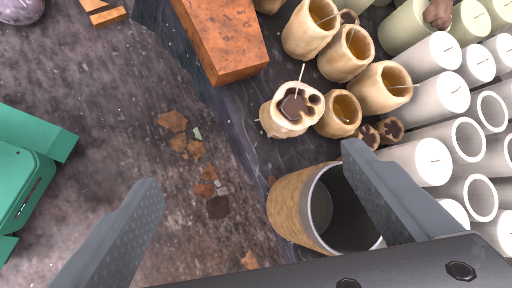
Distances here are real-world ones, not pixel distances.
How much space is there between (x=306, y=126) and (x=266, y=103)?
0.082 metres

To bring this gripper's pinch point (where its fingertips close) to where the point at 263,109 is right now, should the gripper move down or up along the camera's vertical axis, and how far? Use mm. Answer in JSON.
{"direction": "up", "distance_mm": 67}

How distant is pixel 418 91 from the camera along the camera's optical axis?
0.427 metres

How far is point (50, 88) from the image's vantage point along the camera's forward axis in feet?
3.495

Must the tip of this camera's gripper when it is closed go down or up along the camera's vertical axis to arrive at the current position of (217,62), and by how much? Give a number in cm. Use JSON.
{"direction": "up", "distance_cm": 12.4}

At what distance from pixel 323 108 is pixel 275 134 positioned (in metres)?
0.075

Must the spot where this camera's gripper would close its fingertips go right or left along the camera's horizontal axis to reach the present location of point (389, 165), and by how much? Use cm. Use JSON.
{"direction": "right", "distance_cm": 5.6}

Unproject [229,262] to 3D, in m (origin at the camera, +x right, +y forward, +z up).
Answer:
(-0.107, 1.145, -0.477)

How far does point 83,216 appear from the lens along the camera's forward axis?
3.343ft

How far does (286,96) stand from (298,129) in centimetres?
5.4

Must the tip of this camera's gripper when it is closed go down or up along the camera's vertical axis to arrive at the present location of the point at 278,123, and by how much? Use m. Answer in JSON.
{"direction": "up", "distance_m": 0.042}

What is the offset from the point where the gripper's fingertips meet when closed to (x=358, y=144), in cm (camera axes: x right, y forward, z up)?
(5.2, -1.7, 1.6)

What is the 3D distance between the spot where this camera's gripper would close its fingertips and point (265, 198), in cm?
26.5

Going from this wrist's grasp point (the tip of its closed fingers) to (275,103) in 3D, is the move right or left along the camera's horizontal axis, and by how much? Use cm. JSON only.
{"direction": "right", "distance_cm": 2.8}

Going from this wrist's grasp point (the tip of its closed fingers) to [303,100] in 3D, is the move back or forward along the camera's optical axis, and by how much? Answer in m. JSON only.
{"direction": "forward", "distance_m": 0.226}

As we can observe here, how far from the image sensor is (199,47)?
396mm

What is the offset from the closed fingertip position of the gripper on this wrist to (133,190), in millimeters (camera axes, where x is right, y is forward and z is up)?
(-56, -13, -6)

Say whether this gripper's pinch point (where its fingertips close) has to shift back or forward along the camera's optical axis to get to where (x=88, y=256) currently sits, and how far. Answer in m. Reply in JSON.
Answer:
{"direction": "back", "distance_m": 0.053}

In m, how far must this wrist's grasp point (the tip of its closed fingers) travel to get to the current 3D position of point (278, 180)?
0.256

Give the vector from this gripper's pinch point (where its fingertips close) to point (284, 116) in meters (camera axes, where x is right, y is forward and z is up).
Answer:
(0.040, 0.214, 0.052)
